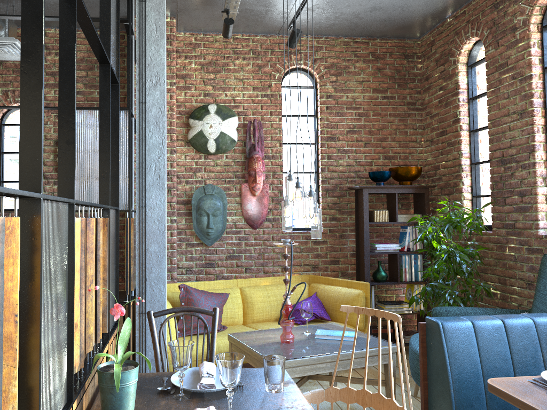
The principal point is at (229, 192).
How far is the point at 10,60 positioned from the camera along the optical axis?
14.5 feet

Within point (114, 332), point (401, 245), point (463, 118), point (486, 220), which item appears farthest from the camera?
point (401, 245)

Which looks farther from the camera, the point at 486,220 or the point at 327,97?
the point at 327,97

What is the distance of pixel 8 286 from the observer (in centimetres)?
91

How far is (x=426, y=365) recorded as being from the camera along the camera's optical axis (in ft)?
8.28

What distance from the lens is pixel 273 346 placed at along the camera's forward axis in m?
3.14

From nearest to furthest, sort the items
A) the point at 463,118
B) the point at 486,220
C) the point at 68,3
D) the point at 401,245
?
the point at 68,3
the point at 486,220
the point at 463,118
the point at 401,245

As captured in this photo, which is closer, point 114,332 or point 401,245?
point 114,332

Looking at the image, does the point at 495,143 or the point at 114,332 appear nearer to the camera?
the point at 114,332

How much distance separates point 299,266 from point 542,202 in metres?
2.24

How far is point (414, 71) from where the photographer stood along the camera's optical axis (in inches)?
204

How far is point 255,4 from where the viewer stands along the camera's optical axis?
432 cm

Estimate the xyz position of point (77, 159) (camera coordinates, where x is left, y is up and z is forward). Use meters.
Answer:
(0.98, 0.22, 3.03)

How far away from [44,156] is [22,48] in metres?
3.87

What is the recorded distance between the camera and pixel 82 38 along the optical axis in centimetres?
482

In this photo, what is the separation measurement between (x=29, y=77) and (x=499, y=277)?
4.04 metres

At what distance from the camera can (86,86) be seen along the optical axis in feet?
15.7

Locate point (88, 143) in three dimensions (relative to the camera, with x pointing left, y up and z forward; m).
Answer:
(0.91, 0.32, 3.04)

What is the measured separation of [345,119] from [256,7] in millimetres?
1537

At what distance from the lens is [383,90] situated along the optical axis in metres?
5.13

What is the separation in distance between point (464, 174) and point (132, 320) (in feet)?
10.8

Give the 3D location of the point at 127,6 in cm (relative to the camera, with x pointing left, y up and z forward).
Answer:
(72, 133, 336)

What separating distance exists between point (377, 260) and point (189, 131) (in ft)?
7.90
